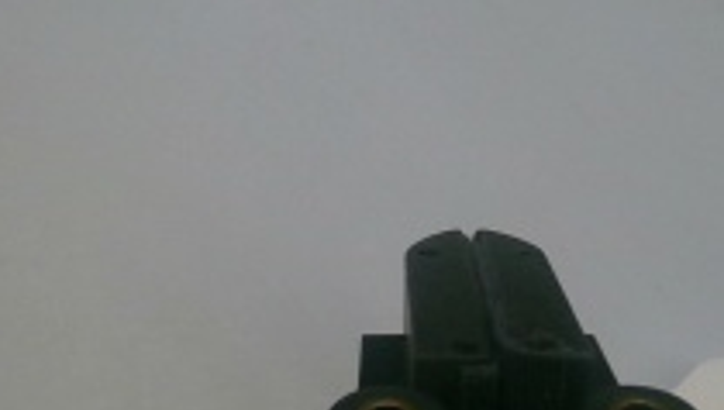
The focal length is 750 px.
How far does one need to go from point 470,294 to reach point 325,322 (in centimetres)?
17.2

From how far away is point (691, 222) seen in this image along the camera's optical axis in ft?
0.98

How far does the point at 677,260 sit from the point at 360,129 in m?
0.14

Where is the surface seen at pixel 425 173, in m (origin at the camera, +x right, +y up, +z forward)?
(0.026, 0.012, 0.308)

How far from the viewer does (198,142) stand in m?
0.31

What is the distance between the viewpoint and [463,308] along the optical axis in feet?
0.29

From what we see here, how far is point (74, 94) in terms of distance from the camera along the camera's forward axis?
32.6cm

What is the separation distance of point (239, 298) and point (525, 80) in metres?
0.17

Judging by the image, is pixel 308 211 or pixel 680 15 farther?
pixel 680 15

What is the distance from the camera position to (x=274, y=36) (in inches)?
14.23

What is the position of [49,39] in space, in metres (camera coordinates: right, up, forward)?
(-0.141, 0.075, 0.349)

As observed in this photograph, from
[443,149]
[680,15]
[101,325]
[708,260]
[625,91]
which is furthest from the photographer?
[680,15]

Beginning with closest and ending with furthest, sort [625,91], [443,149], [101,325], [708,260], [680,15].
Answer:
[101,325] → [708,260] → [443,149] → [625,91] → [680,15]

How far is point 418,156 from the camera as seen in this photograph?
1.032 feet

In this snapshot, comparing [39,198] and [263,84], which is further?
[263,84]

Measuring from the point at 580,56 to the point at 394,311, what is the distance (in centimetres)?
18.0

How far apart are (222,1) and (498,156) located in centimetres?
16.0

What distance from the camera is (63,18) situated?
0.36 metres

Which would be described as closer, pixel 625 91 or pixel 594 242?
pixel 594 242

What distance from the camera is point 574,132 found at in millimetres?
330

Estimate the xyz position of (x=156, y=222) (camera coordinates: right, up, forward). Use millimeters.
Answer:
(-76, -7, 283)

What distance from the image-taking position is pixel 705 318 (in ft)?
0.88

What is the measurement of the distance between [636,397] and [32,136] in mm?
289
